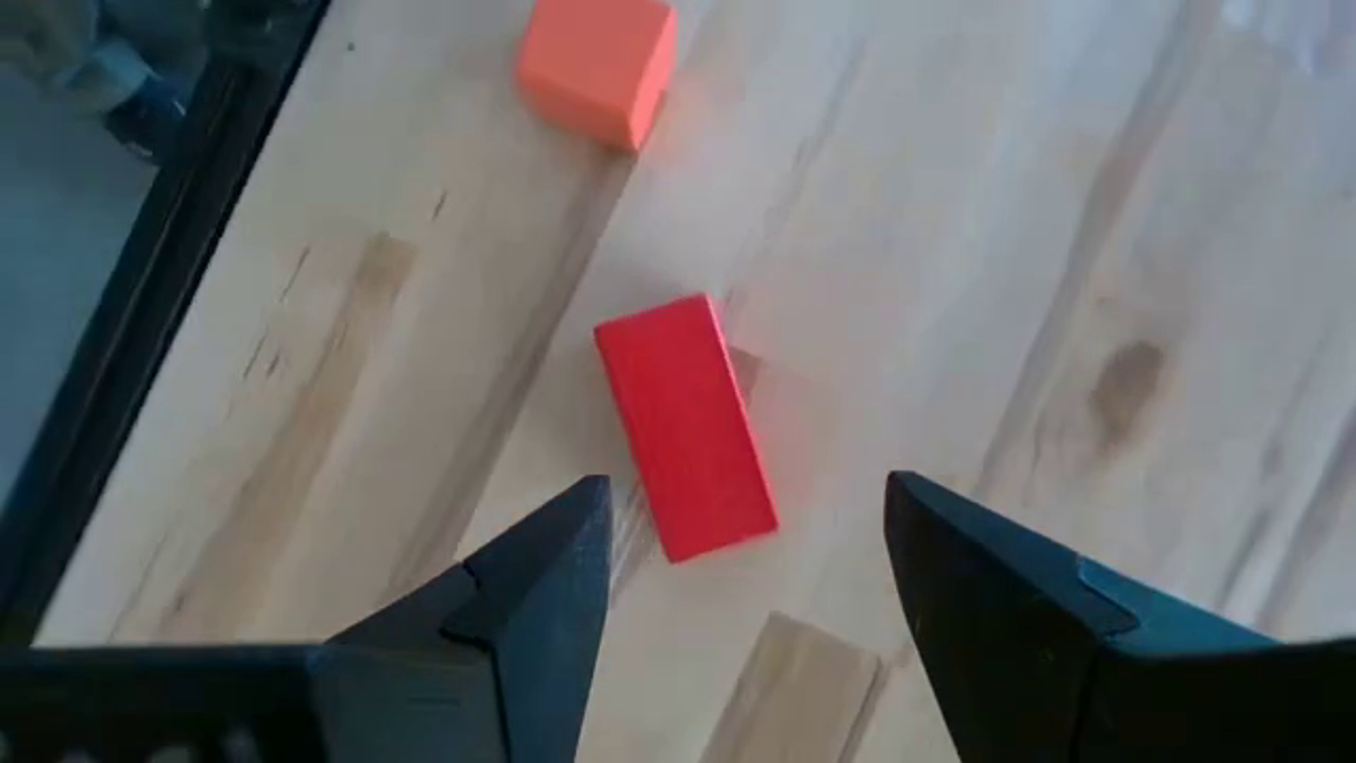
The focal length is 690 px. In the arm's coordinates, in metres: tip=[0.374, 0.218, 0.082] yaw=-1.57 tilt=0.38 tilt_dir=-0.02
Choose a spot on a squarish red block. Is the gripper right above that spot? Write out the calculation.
Squarish red block: pixel (662, 346)
Where the gripper would land: (733, 464)
Error right in the image ~ -0.017 m
Error up in the image ~ 0.028 m
Image right, in the arm's axes = (cos(yaw), sin(yaw)) = (cos(-1.57), sin(-1.57)) = (0.001, -1.000)
Image up, in the arm's axes = (-sin(yaw), cos(yaw)) = (1.000, 0.001)
Move = error right * image right + error up * image up = -0.017 * (0.001, -1.000) + 0.028 * (1.000, 0.001) = (0.028, 0.017) m
Goal = tip + move = (0.374, 0.218) + (0.028, 0.017) = (0.402, 0.235) m
Distance to move = sqrt(0.028**2 + 0.017**2) = 0.033 m
Lined up (within 0.02 m)? 0.033 >= 0.02, so no
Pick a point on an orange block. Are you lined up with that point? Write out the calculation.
Orange block: pixel (596, 62)
Where the gripper would land: (733, 464)
Error right in the image ~ -0.033 m
Error up in the image ~ 0.095 m
Image right, in the arm's axes = (cos(yaw), sin(yaw)) = (cos(-1.57), sin(-1.57)) = (0.001, -1.000)
Image up, in the arm's axes = (-sin(yaw), cos(yaw)) = (1.000, 0.001)
Move = error right * image right + error up * image up = -0.033 * (0.001, -1.000) + 0.095 * (1.000, 0.001) = (0.095, 0.033) m
Goal = tip + move = (0.374, 0.218) + (0.095, 0.033) = (0.469, 0.251) m
Distance to move = sqrt(0.095**2 + 0.033**2) = 0.101 m
Lined up (within 0.02 m)? 0.101 >= 0.02, so no
